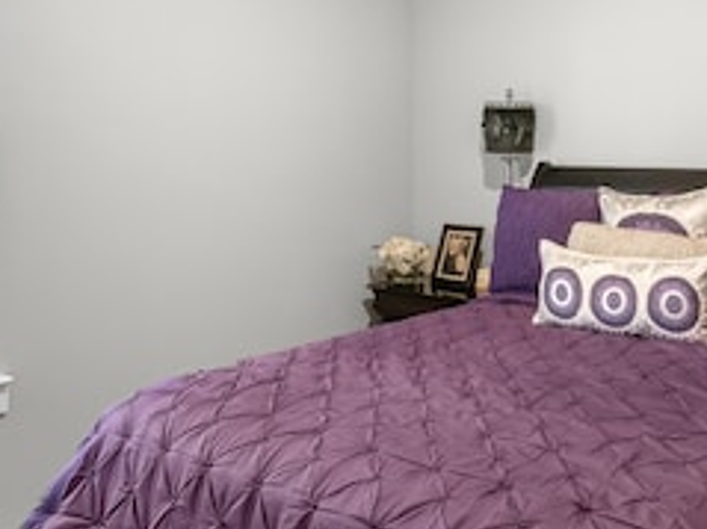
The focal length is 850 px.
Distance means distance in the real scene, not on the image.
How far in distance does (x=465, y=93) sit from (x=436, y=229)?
2.29 feet

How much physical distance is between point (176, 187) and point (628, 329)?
5.69 ft

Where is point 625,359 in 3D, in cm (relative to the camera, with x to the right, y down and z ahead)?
(73, 24, 225)

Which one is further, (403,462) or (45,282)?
(45,282)

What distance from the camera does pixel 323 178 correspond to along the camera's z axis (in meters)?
3.83

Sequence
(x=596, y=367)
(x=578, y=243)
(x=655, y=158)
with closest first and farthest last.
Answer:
(x=596, y=367), (x=578, y=243), (x=655, y=158)

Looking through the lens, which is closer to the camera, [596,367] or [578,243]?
[596,367]

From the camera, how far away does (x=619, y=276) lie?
8.26 feet

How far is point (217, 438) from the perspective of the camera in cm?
182

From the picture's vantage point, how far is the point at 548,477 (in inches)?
60.1

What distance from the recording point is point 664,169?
129 inches

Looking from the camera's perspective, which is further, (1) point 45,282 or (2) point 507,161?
(2) point 507,161

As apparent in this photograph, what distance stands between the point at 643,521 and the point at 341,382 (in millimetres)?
901

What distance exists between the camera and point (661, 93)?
10.8ft

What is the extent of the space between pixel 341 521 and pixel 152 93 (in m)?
2.07

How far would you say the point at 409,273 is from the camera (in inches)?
151

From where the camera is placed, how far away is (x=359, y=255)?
4065 millimetres

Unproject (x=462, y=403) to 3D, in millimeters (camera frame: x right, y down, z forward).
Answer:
(250, 293, 1928)

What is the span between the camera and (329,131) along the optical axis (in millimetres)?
3824

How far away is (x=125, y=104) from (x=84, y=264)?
57cm

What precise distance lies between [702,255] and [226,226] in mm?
1838

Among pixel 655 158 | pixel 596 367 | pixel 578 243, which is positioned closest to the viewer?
pixel 596 367

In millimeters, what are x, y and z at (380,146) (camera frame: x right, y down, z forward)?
(141, -583, 4069)
